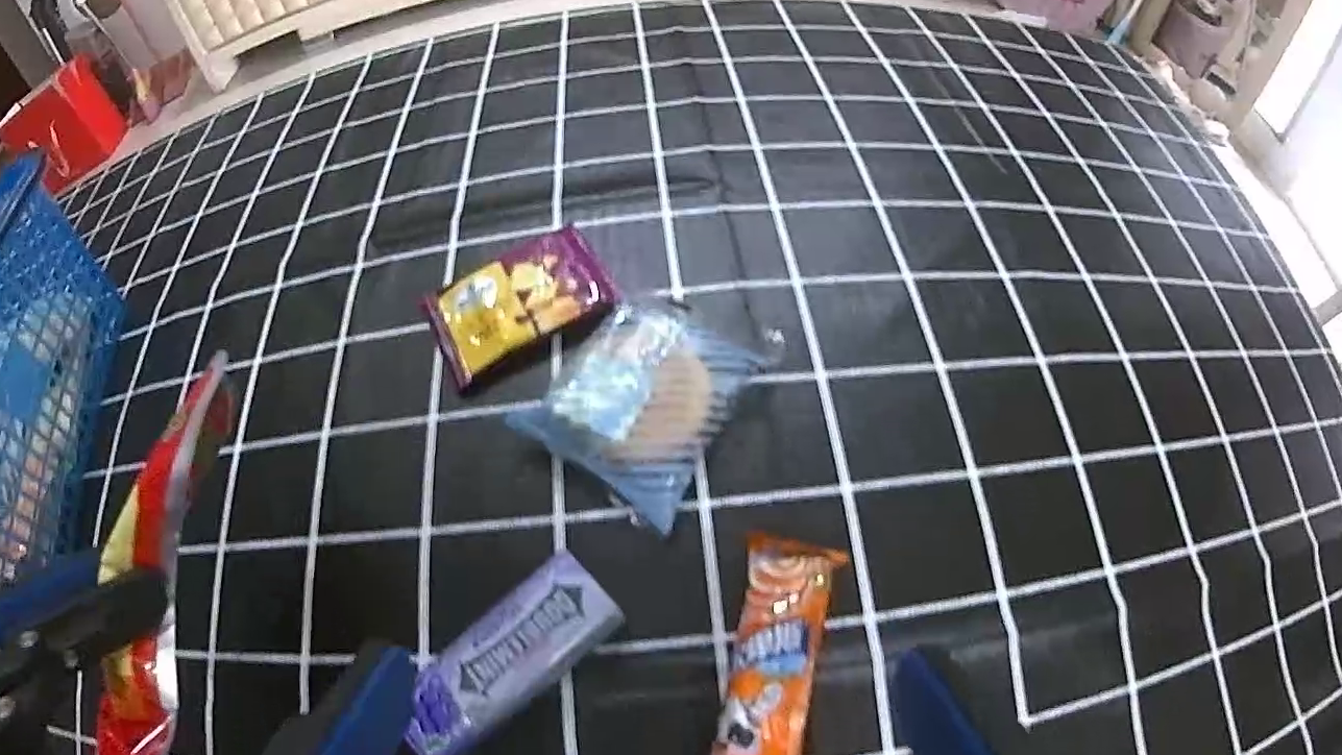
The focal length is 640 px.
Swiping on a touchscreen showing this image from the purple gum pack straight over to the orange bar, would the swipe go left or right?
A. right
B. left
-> A
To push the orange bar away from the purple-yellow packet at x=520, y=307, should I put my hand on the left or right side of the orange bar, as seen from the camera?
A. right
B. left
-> B
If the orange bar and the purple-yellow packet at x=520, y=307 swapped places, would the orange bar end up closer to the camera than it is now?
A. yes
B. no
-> B
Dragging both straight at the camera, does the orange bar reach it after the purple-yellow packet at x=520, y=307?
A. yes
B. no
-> B
